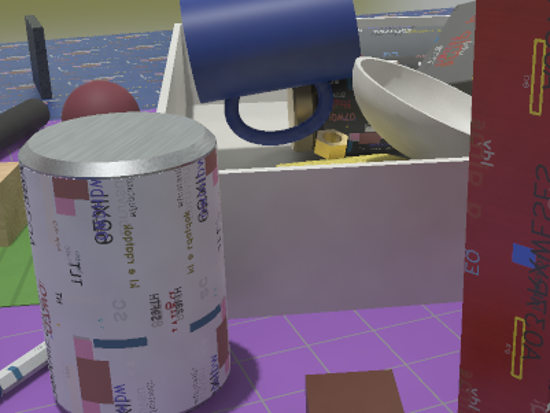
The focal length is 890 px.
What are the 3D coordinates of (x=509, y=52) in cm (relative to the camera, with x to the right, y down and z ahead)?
(7.8, -5.1, 29.0)

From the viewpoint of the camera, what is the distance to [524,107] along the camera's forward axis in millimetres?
291

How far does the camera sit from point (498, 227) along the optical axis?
1.026 ft

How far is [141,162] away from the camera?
32.0 centimetres

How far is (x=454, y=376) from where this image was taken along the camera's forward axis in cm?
38.0

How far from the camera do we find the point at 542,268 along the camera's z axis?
304 mm

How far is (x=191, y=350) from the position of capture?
352mm

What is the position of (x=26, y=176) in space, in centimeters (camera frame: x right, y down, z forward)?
(-9.0, -1.1, 33.3)

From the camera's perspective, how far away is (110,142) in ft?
1.12

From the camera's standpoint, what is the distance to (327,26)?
22.25 inches

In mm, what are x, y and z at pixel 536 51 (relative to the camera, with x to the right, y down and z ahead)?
(85, -50, 282)

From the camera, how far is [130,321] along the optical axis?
13.29 inches
